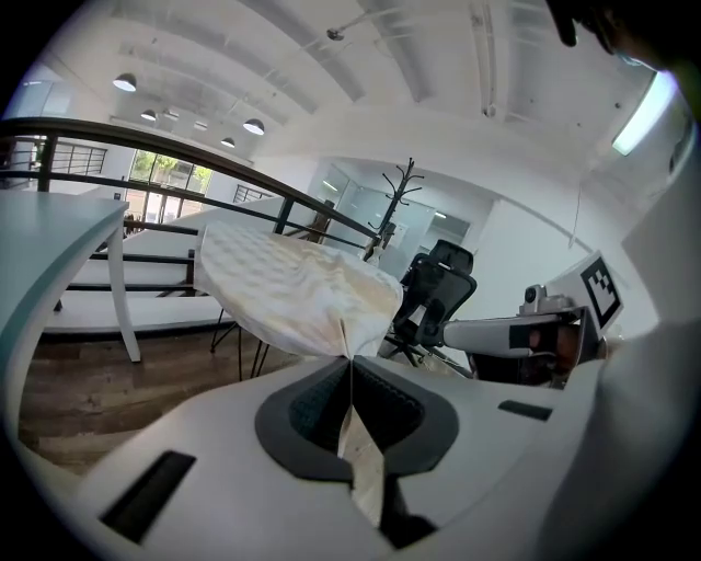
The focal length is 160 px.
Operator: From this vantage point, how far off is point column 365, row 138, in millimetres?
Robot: It's 2478mm away.
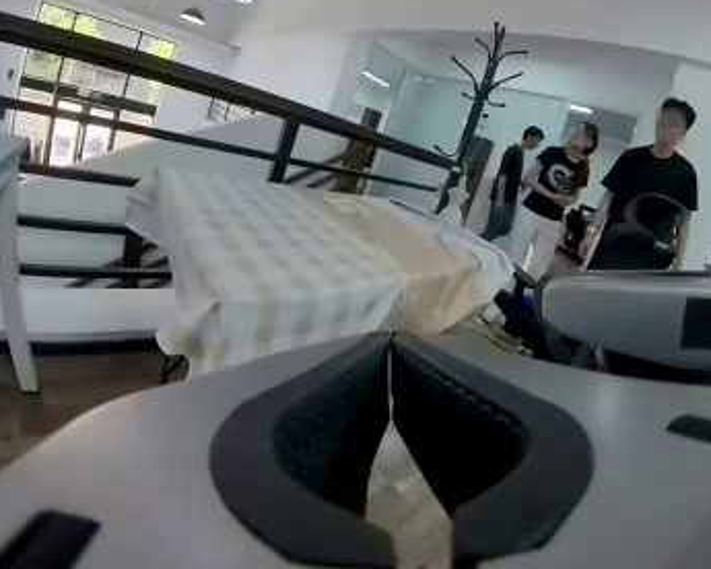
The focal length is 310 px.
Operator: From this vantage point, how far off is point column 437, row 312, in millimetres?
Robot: It's 797mm away.
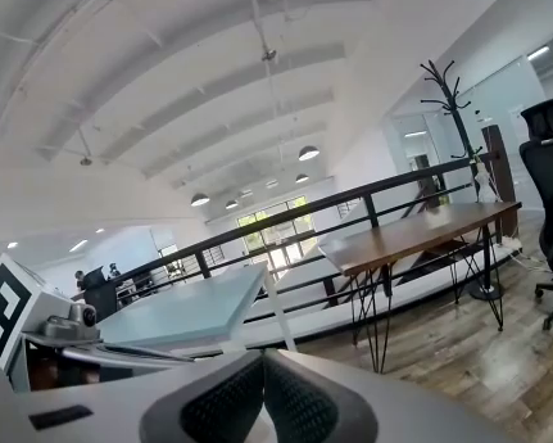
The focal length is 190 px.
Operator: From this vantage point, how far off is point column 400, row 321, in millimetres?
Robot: It's 1171mm away.
